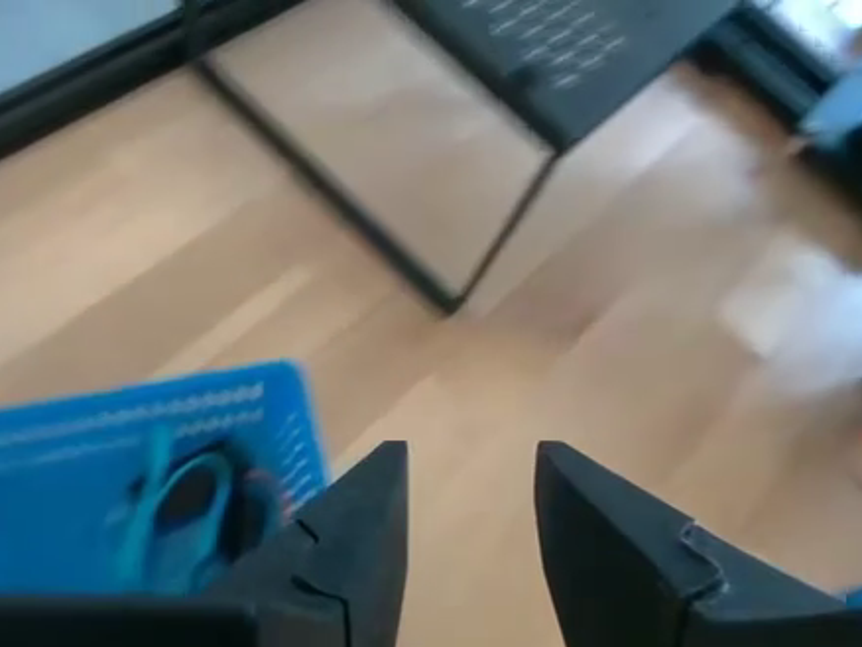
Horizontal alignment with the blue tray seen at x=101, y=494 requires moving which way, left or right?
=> left
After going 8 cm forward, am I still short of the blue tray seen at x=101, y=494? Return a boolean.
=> true
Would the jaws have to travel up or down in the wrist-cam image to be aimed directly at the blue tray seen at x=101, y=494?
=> down
